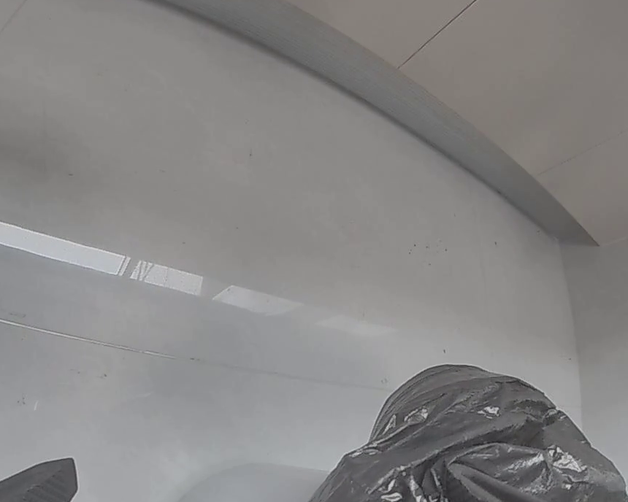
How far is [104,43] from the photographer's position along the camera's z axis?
1.215 feet

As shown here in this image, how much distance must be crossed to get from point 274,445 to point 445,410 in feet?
0.915

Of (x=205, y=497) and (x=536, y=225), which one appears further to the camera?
(x=536, y=225)

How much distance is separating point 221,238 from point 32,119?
228 millimetres

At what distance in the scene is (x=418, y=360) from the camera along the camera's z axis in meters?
0.495

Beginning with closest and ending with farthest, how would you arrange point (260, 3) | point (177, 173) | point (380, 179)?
point (177, 173), point (260, 3), point (380, 179)

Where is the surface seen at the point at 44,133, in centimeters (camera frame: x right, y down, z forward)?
(-25.2, -11.9, 29.9)

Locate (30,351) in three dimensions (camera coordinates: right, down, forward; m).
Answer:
(-0.221, 0.077, 0.238)

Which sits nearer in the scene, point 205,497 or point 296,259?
point 205,497

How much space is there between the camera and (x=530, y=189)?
78.0cm

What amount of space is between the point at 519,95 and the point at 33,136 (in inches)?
24.64

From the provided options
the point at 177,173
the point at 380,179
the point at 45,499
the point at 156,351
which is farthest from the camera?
the point at 380,179

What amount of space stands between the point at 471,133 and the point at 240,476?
24.78 inches

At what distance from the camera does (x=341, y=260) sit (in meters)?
0.467

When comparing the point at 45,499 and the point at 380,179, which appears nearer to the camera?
the point at 45,499

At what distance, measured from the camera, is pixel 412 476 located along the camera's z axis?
81 millimetres

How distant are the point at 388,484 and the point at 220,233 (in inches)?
13.00

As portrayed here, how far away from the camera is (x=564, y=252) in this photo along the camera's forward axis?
992 millimetres

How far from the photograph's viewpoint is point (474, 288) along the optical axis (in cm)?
63.8

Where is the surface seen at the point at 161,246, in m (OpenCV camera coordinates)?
(-0.143, -0.006, 0.336)

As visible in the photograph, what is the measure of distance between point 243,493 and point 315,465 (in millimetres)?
87

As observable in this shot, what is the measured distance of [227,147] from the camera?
0.421m

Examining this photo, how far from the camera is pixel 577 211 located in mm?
777
